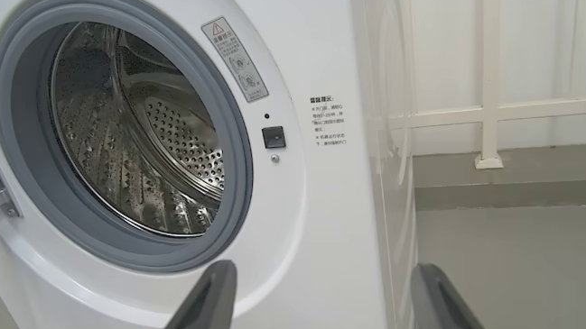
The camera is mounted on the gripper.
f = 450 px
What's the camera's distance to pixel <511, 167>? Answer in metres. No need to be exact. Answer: It's 1.13 m away.
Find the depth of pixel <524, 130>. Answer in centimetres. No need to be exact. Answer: It's 116 cm away.
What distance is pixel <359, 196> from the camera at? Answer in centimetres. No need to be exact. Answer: It's roughly 41 cm from the lens.
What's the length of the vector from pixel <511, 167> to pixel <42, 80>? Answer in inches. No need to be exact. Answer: I'd say 41 in.
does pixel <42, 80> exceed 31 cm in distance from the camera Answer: Yes.
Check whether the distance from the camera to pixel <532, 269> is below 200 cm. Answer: Yes.
